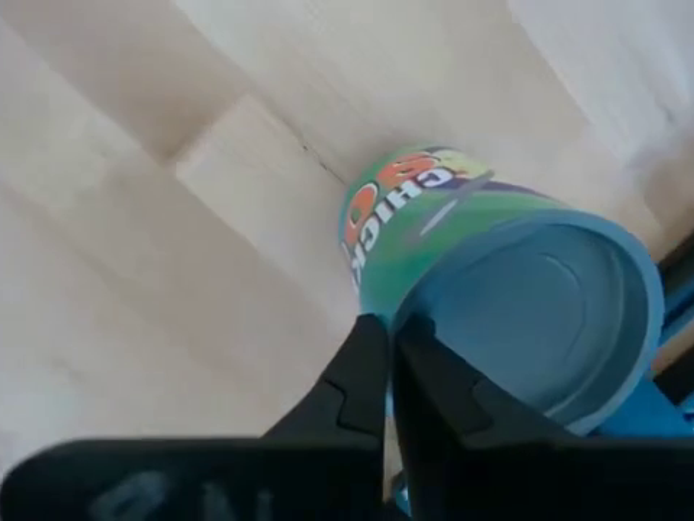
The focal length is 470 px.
| the spot at (298, 142) depth value | 0.186 metres |
| range to the spot at (5, 261) | 0.186 metres |
| the spot at (443, 475) range from camera | 0.068 metres |
| the spot at (5, 261) distance from the spot at (443, 475) | 0.194 metres |
| true distance the spot at (531, 58) to the spot at (256, 181) | 0.121 metres |
| camera range to the spot at (256, 181) | 0.188 metres |
| direct distance the spot at (298, 142)–the spot at (106, 201) | 0.079 metres |
| depth reading for the spot at (531, 58) | 0.186 metres |
